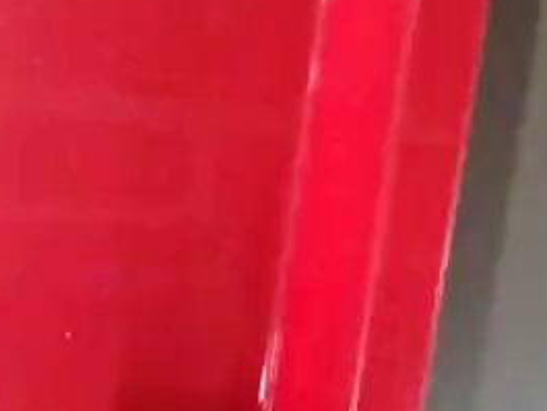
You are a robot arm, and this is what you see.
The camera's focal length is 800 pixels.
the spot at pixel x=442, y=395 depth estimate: 184 mm
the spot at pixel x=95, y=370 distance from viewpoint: 166 mm
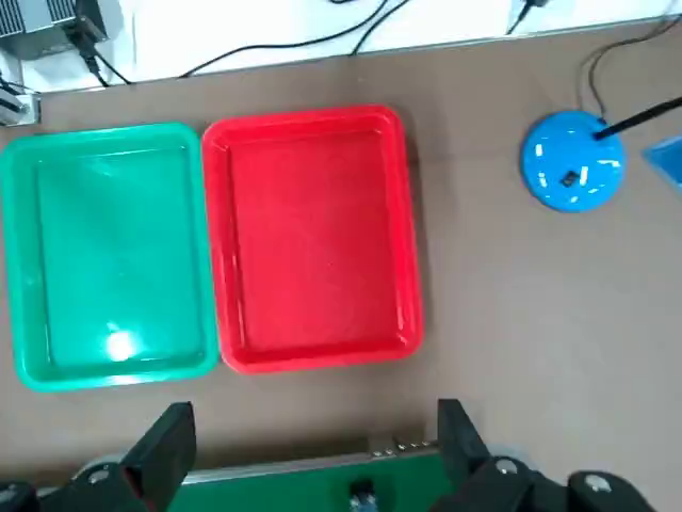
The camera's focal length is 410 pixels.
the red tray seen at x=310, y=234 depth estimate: 560 mm
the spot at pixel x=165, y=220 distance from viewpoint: 558 mm
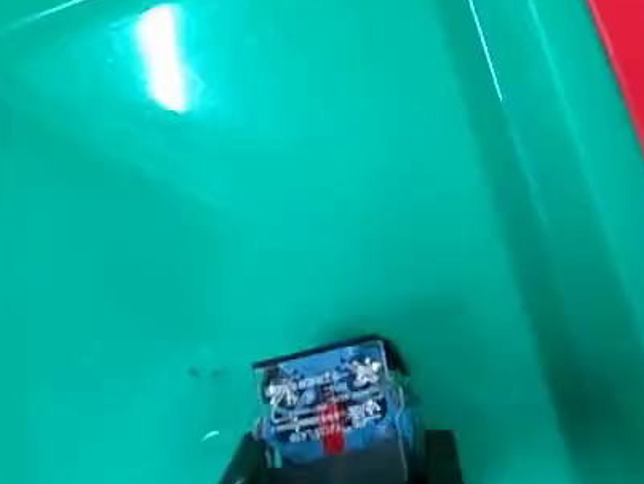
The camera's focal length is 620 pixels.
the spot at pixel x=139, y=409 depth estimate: 197 mm
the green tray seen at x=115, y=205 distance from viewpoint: 216 mm
